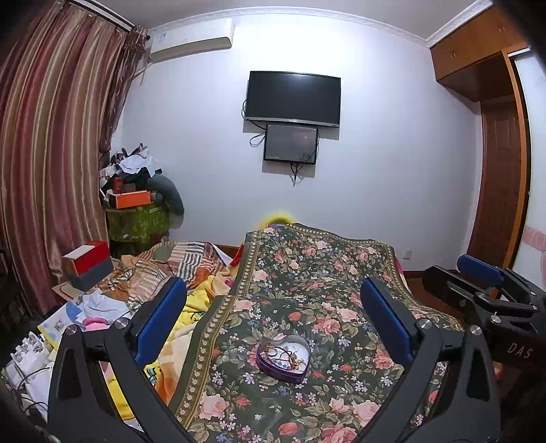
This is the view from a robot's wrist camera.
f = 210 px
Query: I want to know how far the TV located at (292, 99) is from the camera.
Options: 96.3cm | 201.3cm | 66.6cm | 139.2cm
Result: 139.2cm
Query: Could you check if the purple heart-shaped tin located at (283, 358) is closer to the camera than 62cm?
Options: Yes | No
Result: Yes
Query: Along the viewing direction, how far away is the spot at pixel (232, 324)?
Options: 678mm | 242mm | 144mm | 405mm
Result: 405mm
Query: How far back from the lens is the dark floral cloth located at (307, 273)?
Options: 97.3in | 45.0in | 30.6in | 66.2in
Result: 30.6in
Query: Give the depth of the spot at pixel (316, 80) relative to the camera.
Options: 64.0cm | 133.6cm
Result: 133.6cm
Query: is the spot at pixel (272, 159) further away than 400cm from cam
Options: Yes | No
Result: No
